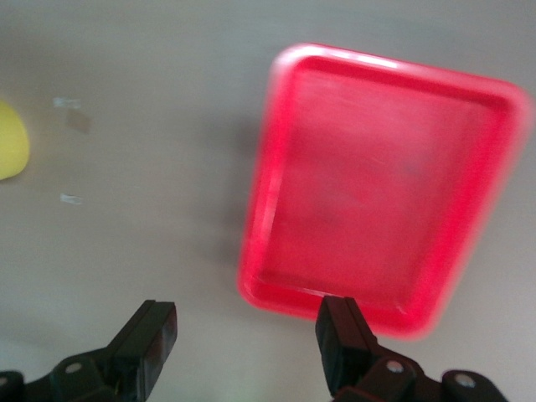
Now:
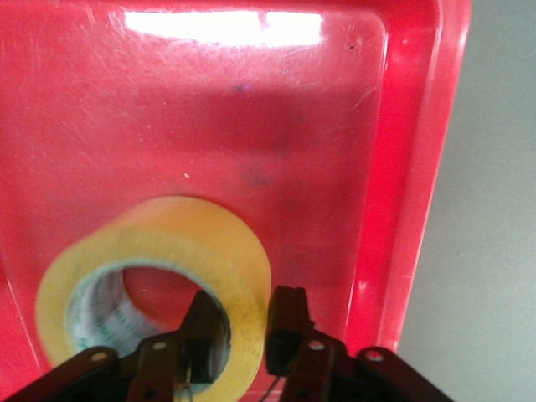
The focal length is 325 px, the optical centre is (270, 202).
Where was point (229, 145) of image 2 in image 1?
[402, 150]
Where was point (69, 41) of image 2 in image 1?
[351, 94]
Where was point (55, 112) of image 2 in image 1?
[332, 121]
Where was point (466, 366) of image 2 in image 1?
[491, 299]
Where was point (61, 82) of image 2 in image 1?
[340, 109]
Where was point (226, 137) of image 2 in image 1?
[402, 146]
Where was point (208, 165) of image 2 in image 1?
[389, 157]
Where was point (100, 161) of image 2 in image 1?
[342, 145]
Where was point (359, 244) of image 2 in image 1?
[449, 211]
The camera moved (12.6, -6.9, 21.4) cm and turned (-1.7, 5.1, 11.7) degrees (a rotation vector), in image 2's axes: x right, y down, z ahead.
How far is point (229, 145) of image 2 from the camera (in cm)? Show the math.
In image 1: (402, 150)
Lens distortion: small
Corrected for the turn = (402, 150) rotated by (1.7, -5.1, -11.7) degrees = (357, 120)
Disparity in x = 357 - 229 = 128 px
Pixels from centre = 357 - 270 = 87 px
Depth = (focal length * move right - pixels from centre * move ahead) / disparity = (325 * 12.6 - 87 * 21.4) / 128 = (4095 - 1861.8) / 128 = 2233.2 / 128 = 17.4 cm
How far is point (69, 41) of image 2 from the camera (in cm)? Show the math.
In image 1: (351, 94)
Lens distortion: small
Corrected for the turn = (351, 94) rotated by (1.7, -5.1, -11.7) degrees = (297, 74)
Disparity in x = 297 - 69 = 228 px
Pixels from centre = 297 - 270 = 27 px
Depth = (focal length * move right - pixels from centre * move ahead) / disparity = (325 * 12.6 - 27 * 21.4) / 228 = (4095 - 577.8) / 228 = 3517.2 / 228 = 15.4 cm
